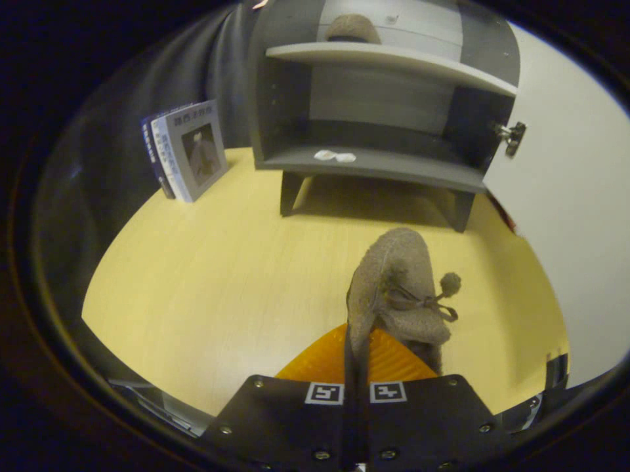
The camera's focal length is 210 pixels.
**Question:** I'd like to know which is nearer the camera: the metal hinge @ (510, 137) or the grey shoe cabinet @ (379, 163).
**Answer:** the metal hinge

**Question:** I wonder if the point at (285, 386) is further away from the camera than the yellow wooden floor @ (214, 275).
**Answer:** no

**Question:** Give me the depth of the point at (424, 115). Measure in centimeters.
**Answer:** 42 cm

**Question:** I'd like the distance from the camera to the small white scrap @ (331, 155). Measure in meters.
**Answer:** 0.32 m

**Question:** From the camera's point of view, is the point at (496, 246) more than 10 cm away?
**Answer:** yes

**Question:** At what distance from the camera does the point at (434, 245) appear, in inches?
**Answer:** 13 in

